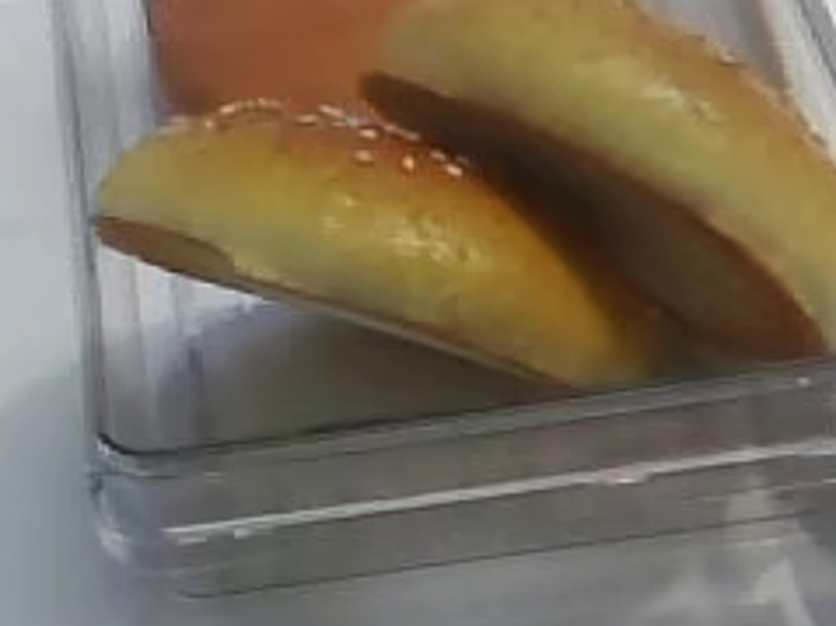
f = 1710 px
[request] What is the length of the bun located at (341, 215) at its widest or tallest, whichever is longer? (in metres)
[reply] 0.082 meters
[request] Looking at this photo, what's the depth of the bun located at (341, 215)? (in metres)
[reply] 0.239 meters
